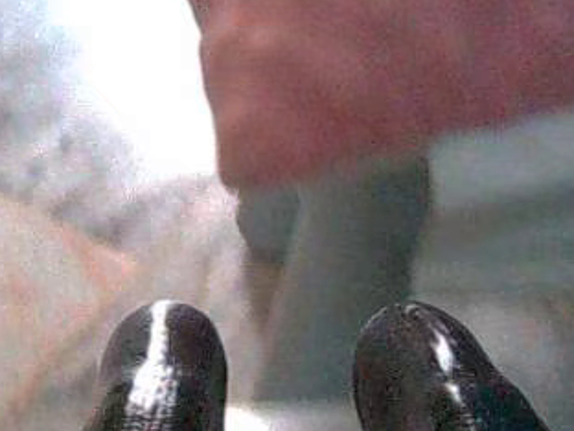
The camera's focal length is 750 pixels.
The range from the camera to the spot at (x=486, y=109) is 19.6 centimetres.
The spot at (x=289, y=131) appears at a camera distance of 18.1 centimetres.
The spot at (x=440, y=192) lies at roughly 20.6 centimetres from the camera.
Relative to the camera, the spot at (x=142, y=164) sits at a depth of 72.6 centimetres.
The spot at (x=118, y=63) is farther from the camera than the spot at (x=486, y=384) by 77.7 centimetres.
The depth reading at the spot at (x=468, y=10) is 19.1 centimetres.
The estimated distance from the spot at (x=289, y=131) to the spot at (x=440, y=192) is 5.0 centimetres.
